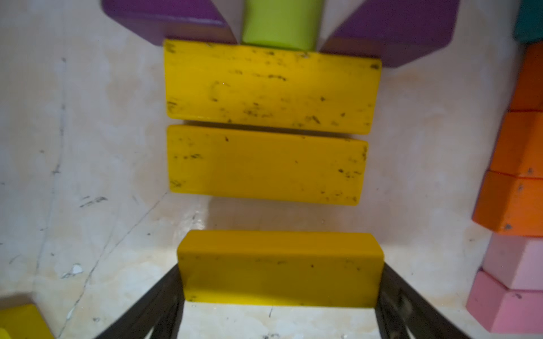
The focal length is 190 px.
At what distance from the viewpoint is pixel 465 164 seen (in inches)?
4.24

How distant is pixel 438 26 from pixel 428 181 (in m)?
0.075

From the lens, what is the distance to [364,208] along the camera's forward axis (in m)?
0.112

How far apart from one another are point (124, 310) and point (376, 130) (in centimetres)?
18.4

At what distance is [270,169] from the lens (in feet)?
0.303

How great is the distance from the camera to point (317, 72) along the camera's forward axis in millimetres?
83

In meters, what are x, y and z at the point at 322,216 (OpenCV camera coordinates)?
(0.030, 0.027, 0.112)

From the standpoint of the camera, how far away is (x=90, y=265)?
11.5 cm

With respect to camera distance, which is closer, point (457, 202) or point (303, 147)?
point (303, 147)

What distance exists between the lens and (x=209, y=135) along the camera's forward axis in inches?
3.43

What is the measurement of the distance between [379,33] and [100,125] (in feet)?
0.440

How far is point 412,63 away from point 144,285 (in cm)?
19.3

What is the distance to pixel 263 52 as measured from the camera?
3.14 inches

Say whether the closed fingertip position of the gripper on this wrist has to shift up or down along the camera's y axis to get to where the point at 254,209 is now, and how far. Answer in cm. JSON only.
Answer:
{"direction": "up", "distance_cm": 2.8}

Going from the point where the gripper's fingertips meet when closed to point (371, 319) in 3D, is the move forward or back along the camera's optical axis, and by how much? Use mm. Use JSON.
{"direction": "forward", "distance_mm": 32}

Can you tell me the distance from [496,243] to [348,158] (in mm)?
113

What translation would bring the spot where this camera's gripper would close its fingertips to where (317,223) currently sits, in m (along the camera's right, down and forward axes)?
(0.027, -0.020, 0.017)

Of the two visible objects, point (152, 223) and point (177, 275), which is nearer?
point (177, 275)

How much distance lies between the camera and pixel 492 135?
10.5cm

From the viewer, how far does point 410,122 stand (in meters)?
0.103

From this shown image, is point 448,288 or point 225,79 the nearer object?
point 225,79

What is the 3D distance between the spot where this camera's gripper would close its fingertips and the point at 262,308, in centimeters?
4.5

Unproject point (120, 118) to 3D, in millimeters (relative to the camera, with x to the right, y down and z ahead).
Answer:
(-79, -24, 99)

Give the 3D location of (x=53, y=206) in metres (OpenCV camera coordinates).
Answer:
(-0.124, 0.021, 0.107)

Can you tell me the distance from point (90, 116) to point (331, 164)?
12.5cm
